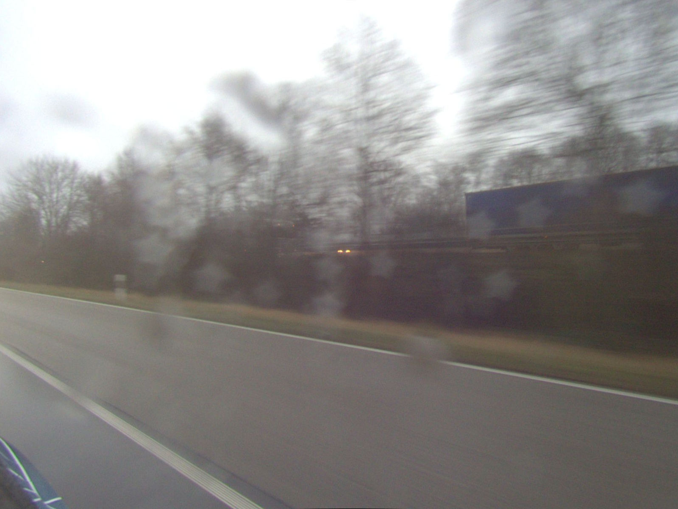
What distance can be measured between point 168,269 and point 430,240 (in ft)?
45.6

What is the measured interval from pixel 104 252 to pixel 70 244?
8.43 m

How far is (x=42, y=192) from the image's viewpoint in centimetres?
4836

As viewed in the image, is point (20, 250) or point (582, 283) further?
point (20, 250)

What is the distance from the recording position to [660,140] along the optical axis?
1077 centimetres

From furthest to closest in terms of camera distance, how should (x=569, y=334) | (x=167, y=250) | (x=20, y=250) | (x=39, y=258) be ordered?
(x=20, y=250) → (x=39, y=258) → (x=167, y=250) → (x=569, y=334)

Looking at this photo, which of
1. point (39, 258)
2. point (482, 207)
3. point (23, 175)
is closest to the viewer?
point (482, 207)

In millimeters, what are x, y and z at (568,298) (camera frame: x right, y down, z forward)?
(5584, 1037, 10084)

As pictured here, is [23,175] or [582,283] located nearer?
[582,283]

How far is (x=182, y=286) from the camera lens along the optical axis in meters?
21.1

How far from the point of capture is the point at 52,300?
17.4m

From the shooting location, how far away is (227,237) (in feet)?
61.3

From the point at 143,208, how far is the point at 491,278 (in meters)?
20.9

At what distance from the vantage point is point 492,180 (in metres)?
11.7

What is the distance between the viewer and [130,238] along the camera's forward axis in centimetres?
2502

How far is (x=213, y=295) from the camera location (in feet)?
60.1

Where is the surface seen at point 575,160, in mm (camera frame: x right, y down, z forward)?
(5891, -2277, 10331)

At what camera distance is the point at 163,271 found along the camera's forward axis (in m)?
21.7

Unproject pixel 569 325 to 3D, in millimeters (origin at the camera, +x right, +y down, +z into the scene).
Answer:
(4987, 1483, 8988)

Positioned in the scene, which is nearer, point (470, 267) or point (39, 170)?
point (470, 267)

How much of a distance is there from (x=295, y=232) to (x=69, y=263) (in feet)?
74.8

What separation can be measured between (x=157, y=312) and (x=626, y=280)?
11.8m

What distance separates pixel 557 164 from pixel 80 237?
35.9m
